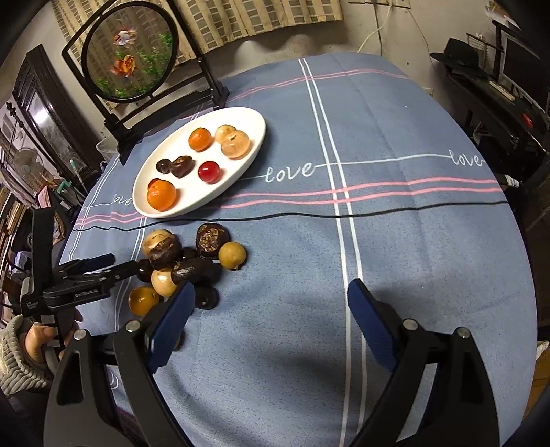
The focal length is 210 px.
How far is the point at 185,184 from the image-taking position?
0.316m

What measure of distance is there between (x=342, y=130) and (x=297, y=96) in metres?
0.150

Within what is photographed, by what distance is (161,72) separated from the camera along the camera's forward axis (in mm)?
367

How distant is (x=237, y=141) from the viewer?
0.935 ft

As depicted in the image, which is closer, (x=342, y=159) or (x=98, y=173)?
(x=342, y=159)

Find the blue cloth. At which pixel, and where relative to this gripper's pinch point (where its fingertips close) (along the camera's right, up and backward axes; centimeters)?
(395, 258), offset (10.9, 0.6, -3.5)

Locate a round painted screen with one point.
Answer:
(128, 57)

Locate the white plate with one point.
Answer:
[247,144]

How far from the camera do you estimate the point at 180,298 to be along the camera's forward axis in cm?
9.4

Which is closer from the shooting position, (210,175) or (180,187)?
(210,175)

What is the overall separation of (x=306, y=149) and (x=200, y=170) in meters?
0.149

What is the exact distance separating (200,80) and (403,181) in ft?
3.927

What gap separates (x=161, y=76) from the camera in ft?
1.238

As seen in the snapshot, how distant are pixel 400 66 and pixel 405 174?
112.2 centimetres

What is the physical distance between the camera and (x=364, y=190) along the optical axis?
21.0 cm

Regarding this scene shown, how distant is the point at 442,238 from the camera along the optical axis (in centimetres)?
15.3

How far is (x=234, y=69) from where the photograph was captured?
35.46 inches

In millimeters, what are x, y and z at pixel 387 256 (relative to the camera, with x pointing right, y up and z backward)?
(103, -29, -168)

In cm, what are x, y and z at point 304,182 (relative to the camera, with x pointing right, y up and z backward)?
(3.8, 5.1, -24.8)

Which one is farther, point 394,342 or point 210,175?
point 210,175
